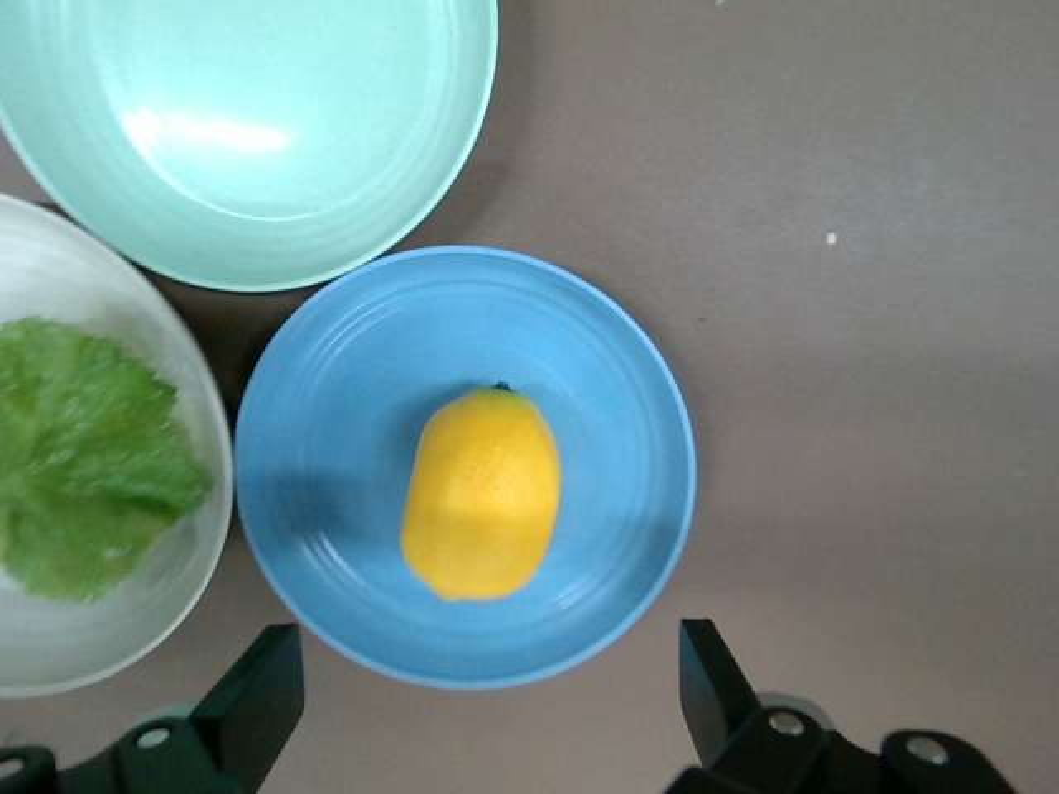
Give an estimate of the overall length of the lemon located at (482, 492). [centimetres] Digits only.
8.3
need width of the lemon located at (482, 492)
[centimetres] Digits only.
5.8
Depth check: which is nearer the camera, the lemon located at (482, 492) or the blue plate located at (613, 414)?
lemon
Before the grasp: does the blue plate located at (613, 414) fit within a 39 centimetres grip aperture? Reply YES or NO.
YES
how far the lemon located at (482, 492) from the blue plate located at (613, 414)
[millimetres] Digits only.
71
